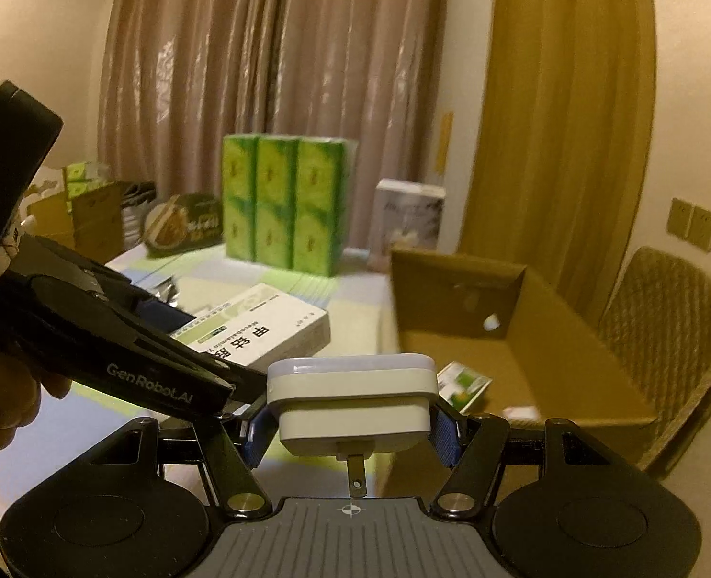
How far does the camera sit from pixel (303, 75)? About 144.6 cm.
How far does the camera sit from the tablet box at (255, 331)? About 20.9 cm.
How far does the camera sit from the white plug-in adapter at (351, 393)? About 10.3 cm.
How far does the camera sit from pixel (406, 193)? About 66.6 cm.
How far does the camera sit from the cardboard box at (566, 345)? About 35.6 cm.
